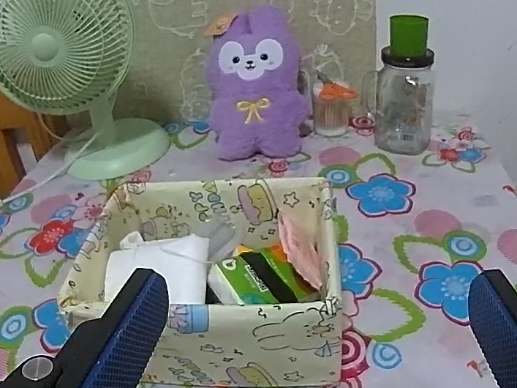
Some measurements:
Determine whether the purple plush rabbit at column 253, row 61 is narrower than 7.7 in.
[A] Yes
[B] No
[A]
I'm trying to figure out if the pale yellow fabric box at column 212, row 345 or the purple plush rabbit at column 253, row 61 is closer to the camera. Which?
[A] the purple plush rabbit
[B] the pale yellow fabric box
[B]
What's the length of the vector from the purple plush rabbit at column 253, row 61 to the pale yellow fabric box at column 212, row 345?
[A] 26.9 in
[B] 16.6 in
[B]
